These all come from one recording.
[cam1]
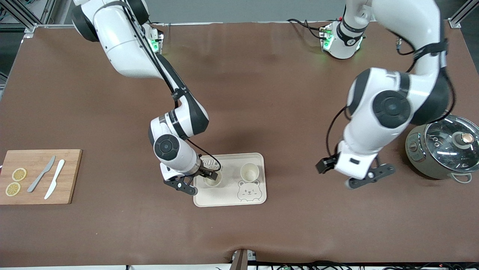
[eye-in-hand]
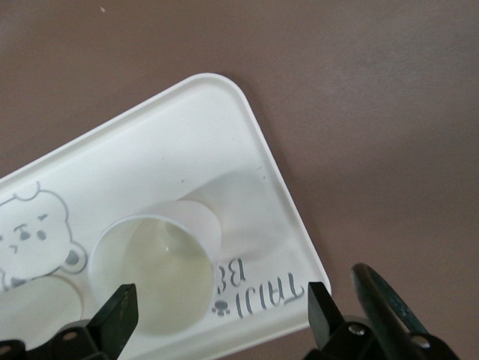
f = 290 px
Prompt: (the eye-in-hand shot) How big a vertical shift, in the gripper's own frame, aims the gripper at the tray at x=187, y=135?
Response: Looks like 8.8 cm up.

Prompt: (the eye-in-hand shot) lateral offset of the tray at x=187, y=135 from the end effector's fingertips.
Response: It's 3.1 cm to the left.

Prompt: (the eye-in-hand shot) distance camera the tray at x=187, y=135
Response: Looks like 23.2 cm.

